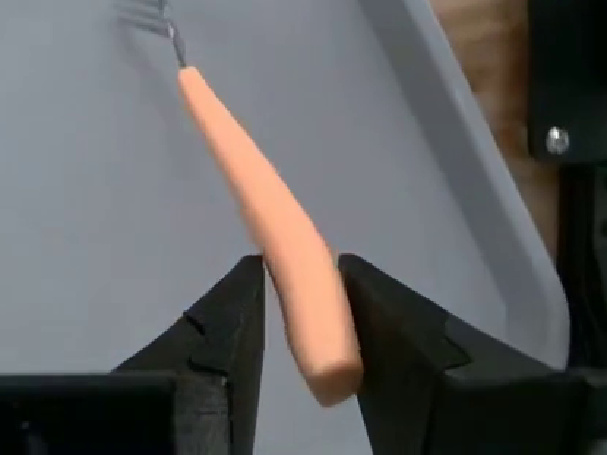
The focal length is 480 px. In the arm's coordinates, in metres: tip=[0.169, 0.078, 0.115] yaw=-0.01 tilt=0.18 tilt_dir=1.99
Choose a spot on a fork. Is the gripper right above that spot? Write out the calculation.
Fork: at (261, 199)
Going straight down, the gripper lands at: (304, 274)
Error right in the image ≈ -0.010 m
Error up in the image ≈ 0.017 m
Image right, in the arm's axes = (cos(yaw), sin(yaw)) = (cos(-0.01), sin(-0.01)) = (1.000, -0.010)
Image up, in the arm's axes = (-sin(yaw), cos(yaw)) = (0.010, 1.000)
Move = error right × image right + error up × image up = -0.010 × (1.000, -0.010) + 0.017 × (0.010, 1.000) = (-0.010, 0.017) m
Target = tip + move = (0.169, 0.078) + (-0.010, 0.017) = (0.159, 0.095) m
Length of the move = √((-0.010)² + 0.017²) = 0.01972 m
Lined up (within 0.02 m)? 0.01972 < 0.02, so yes
